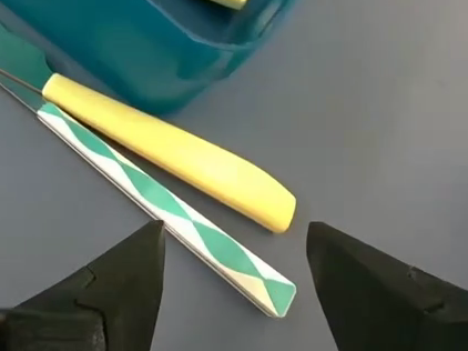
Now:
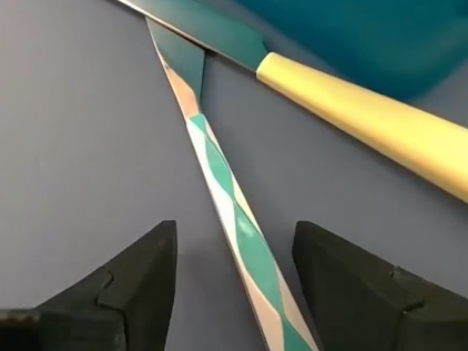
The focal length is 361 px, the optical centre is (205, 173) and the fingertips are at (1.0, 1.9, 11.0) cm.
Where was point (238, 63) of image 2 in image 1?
[24, 83]
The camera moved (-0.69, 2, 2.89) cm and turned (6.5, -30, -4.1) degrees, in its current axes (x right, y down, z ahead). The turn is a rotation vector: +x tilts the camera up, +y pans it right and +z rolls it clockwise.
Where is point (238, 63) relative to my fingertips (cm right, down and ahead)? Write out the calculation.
In image 1: (24, 83)
Lens distortion: small
With the camera's turn undone = (24, 83) rotated by (-6.5, 30, 4.1) degrees = (232, 128)
Parallax in y = 128 − 63 = 65 px
Pixels from centre = 128 − 173 = -45 px
Depth = (focal length × move down − pixels from centre × move ahead) / parallax = (361 × 2 − (-45) × 2.89) / 65 = (722 − (-130.05)) / 65 = 852.05 / 65 = 13.1 cm
Right of the camera = (x − centre x) × depth / focal length = (238 − 205) × 13.1 / 361 = 1.2 cm
Down from the camera = (y − centre y) × depth / focal length = (63 − 173) × 13.1 / 361 = -4.0 cm
From the fingertips = (right, down, depth) − fingertips = (1.2, -4.0, 13.1) − (1.0, 1.9, 11.0) = (0.2, -5.9, 2.1) cm
Would the fingertips close on that exact spot? no
